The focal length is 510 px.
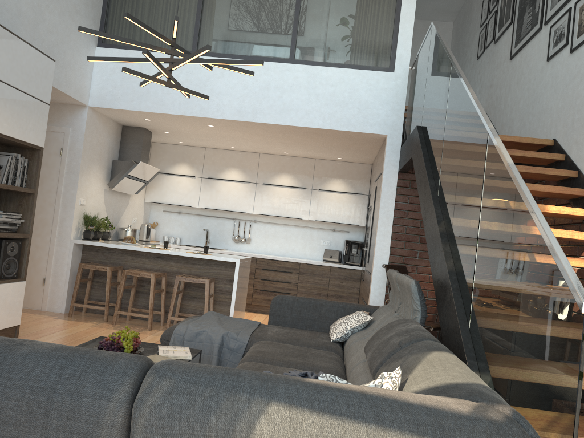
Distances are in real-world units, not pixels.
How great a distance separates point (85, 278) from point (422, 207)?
13.7ft

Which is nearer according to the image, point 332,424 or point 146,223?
point 332,424

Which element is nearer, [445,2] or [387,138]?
[387,138]

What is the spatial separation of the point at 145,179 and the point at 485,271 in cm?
580

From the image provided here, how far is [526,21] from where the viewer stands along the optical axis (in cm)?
547

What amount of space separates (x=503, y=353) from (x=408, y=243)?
3656 mm

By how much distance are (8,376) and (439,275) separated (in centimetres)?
224

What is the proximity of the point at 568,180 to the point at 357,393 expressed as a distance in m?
3.49

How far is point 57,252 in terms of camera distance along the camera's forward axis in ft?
19.1

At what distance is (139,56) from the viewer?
5.85 m

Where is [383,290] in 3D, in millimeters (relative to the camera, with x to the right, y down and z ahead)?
(995, 772, 5499)

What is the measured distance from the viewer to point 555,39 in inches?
183

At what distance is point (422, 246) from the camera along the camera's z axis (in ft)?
18.0

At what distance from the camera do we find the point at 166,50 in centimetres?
311

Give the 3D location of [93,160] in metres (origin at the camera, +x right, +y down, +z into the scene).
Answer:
(-2.41, -0.71, 6.13)

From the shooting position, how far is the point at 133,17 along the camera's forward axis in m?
2.79

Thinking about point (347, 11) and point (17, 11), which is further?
point (347, 11)

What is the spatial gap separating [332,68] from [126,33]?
2451 millimetres

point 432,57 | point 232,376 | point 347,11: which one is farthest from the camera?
point 347,11

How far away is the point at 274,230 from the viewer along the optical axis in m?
8.04

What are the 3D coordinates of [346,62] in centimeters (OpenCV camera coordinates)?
(61, -176, 570)

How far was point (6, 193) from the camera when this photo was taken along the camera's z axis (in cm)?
450

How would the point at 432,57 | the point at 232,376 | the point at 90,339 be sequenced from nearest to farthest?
1. the point at 232,376
2. the point at 432,57
3. the point at 90,339
